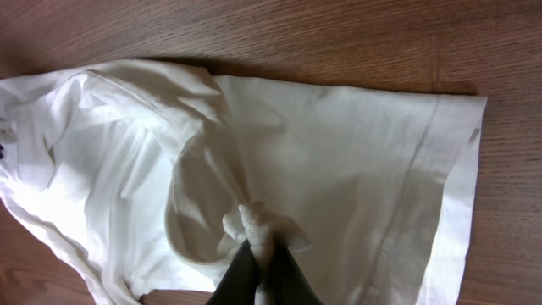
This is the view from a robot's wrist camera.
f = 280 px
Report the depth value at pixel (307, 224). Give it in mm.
252 mm.
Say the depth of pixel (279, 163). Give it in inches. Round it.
10 in.
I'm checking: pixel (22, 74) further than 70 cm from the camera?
No.
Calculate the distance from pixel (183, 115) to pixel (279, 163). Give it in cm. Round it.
9 cm.
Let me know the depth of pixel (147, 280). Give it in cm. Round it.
38 cm.
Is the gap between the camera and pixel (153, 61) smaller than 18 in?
Yes.
